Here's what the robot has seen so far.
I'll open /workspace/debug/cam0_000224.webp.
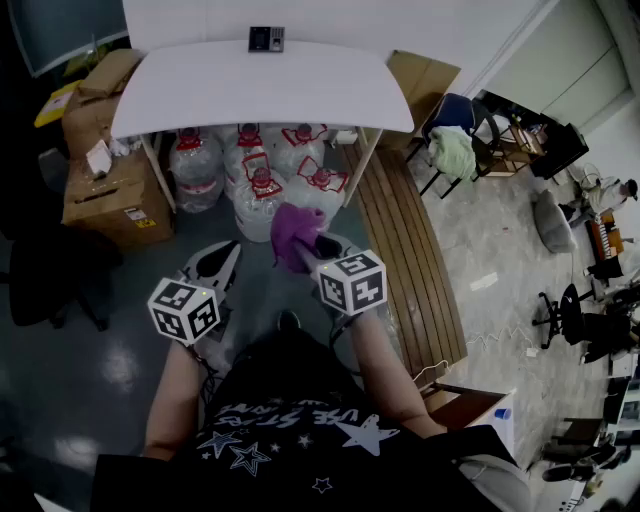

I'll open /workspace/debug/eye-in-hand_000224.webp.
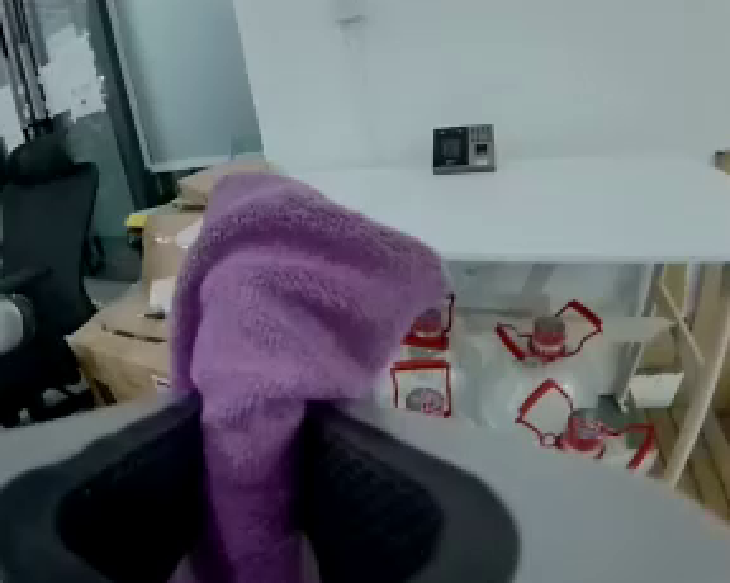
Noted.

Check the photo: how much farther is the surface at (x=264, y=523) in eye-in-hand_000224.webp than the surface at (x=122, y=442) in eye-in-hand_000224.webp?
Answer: 3.1 cm
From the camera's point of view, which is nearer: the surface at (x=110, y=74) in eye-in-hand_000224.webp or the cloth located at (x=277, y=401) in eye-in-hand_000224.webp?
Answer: the cloth located at (x=277, y=401) in eye-in-hand_000224.webp
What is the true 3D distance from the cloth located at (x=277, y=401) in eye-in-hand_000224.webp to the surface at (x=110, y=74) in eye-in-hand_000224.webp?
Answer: 214.3 cm
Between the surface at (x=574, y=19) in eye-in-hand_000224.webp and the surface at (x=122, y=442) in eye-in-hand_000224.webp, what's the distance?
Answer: 133.0 cm
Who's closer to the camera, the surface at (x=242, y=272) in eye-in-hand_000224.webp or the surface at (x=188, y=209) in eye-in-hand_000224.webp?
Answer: the surface at (x=242, y=272) in eye-in-hand_000224.webp
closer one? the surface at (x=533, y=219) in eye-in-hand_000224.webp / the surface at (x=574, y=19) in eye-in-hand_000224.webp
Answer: the surface at (x=533, y=219) in eye-in-hand_000224.webp
